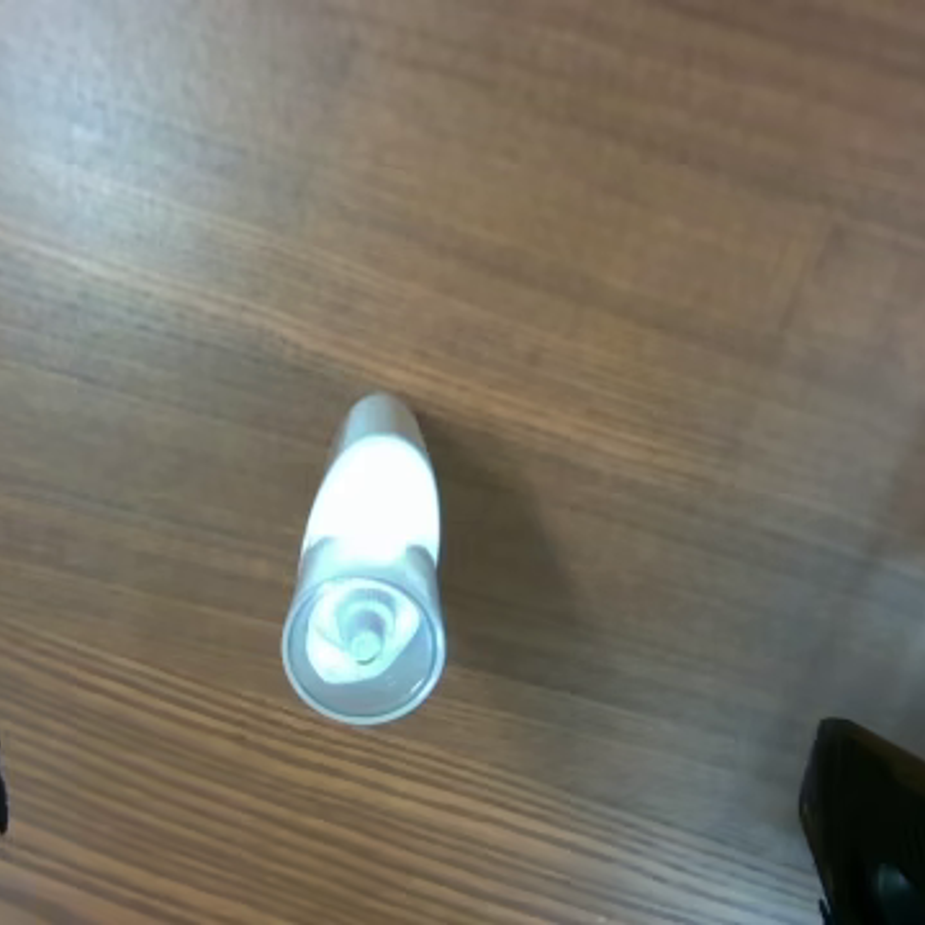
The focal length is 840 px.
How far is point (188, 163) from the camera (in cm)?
27.0
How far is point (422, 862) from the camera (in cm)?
32.0
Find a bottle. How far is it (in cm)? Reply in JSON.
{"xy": [363, 641], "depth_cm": 15.8}
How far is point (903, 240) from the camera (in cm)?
27.5
